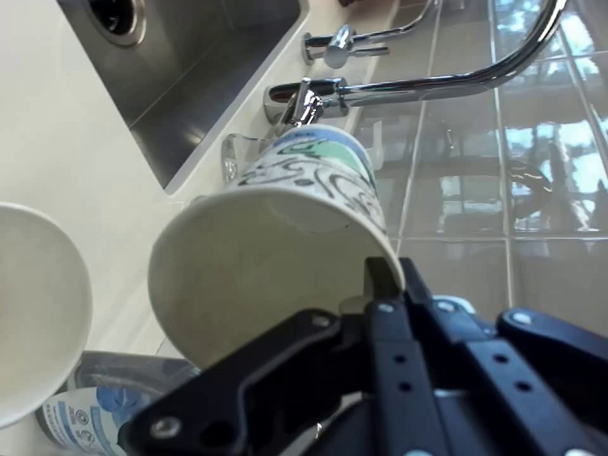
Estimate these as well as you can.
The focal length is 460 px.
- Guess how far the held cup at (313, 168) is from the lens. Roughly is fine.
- 16 centimeters.
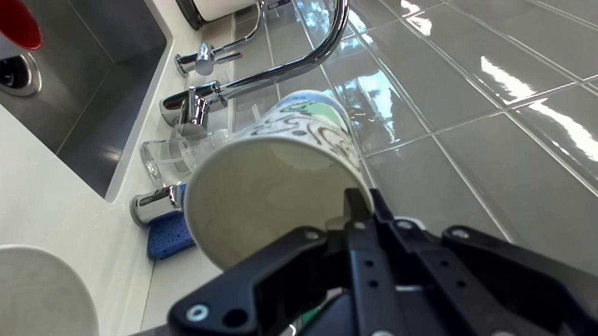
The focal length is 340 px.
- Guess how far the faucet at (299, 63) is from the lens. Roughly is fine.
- 63 centimeters.
